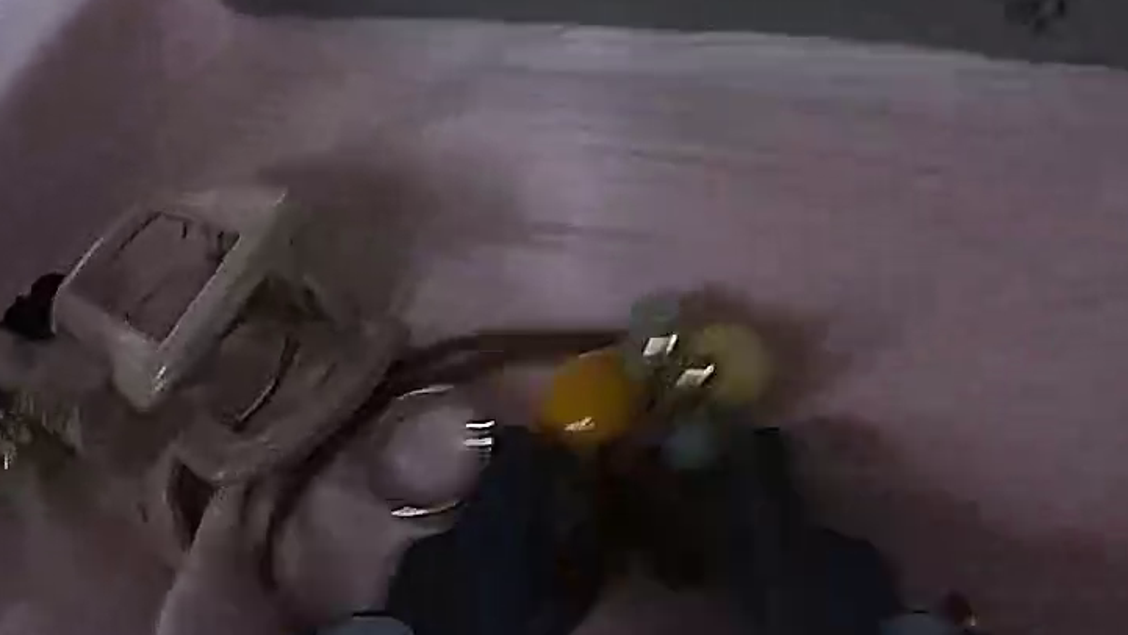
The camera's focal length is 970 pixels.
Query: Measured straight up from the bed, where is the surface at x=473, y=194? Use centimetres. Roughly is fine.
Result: About 0 centimeters
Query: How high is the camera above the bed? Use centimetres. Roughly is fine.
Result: About 11 centimeters
